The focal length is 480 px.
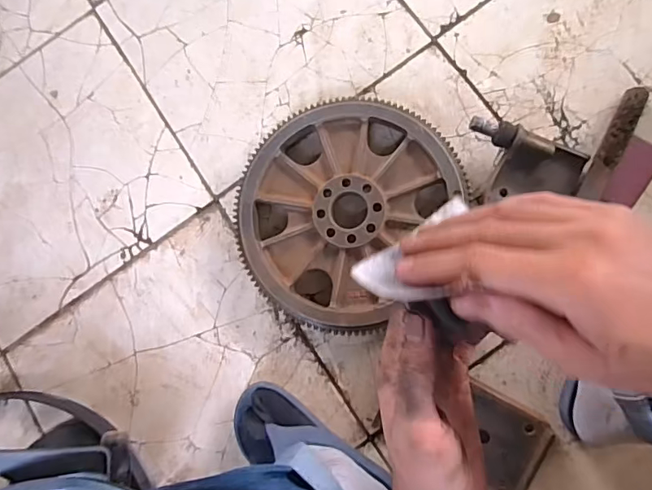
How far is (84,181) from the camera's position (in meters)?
0.785

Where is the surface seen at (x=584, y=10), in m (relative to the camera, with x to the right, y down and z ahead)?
(0.371, -0.337, 0.655)

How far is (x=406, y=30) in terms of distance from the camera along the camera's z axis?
703 millimetres

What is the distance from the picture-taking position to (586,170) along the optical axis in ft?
2.078

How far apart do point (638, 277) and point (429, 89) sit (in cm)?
56.2

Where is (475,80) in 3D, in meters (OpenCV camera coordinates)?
(0.220, -0.241, 0.681)

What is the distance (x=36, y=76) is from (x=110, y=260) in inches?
13.78

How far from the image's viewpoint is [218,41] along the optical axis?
2.514 feet

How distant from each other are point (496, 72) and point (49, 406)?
2.740ft

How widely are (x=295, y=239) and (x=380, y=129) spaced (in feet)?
0.676

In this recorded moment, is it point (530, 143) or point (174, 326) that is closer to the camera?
point (530, 143)

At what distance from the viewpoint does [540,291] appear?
0.630ft

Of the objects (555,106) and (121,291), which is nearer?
(555,106)

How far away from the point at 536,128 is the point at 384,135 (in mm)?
215

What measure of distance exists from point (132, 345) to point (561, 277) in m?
0.686

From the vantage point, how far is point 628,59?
640 millimetres

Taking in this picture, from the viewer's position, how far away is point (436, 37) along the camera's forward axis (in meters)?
0.694

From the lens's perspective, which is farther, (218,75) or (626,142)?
(218,75)

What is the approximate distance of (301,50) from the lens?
2.403 ft

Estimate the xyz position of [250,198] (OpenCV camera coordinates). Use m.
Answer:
(-0.104, -0.066, 0.672)

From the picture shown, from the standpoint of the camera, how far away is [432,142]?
0.637 m
